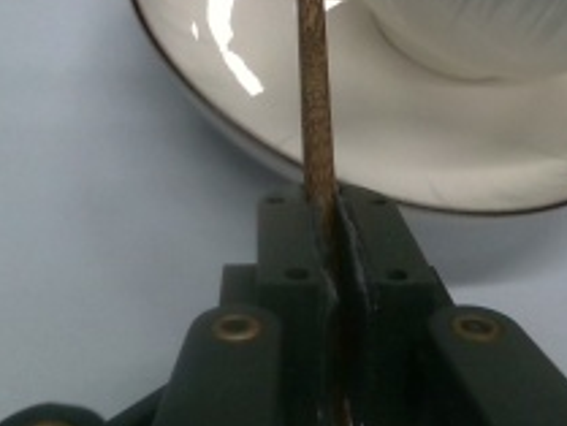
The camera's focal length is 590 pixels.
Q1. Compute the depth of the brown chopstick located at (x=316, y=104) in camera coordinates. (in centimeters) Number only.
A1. 11.9

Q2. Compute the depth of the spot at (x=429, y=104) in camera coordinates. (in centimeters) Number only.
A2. 19.9

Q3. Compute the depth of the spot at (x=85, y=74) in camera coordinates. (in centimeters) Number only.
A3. 18.6

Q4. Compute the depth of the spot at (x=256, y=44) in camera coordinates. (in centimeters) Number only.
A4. 19.7

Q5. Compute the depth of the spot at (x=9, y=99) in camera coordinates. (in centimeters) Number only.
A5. 17.5

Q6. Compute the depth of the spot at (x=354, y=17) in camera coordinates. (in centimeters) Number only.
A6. 21.3

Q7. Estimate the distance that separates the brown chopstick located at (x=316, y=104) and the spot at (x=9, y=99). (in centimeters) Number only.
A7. 10.6

